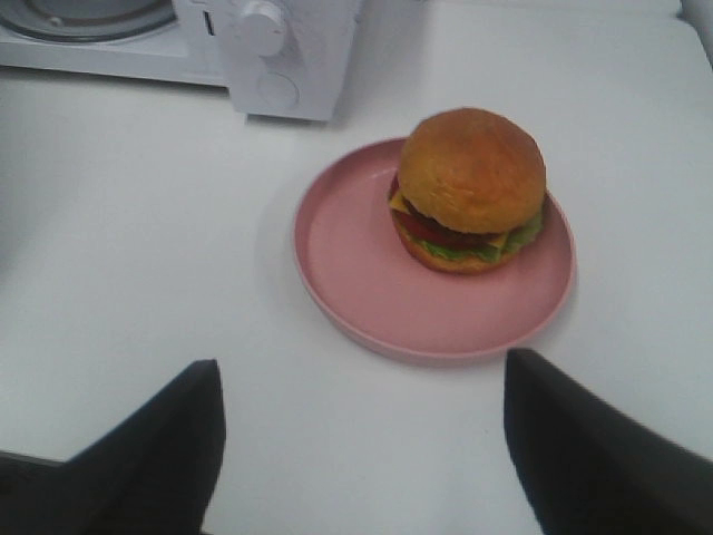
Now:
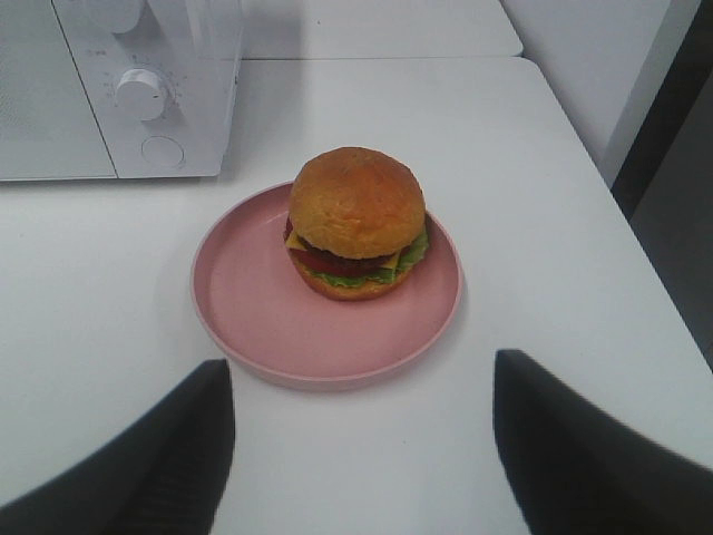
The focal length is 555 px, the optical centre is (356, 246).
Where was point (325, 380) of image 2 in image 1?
[412, 353]
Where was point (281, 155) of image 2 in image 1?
[395, 105]
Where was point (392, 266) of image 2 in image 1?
[499, 245]
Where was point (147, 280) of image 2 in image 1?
[249, 219]
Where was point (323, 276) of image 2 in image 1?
[424, 244]
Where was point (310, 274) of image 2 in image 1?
[410, 239]
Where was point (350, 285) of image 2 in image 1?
[450, 258]
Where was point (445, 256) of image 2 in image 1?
[558, 242]
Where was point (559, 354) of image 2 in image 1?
[673, 369]
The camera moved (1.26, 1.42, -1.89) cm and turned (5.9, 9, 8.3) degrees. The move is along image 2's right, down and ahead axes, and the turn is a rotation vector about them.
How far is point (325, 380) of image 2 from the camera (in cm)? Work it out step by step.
Same point in image 1: (412, 353)
Lens distortion: small
With the camera's turn undone = (412, 353) rotated by (-5.9, -9, -8.3) degrees = (344, 410)
Parallax in y = 410 - 380 = 30 px
Pixels from centre = 410 - 246 = 164 px
Depth = (focal length · move down - pixels from centre · move ahead) / parallax = (555 · 1.42 - 164 · (-1.89)) / 30 = (788.1 - (-309.96)) / 30 = 1098.06 / 30 = 36.6 cm
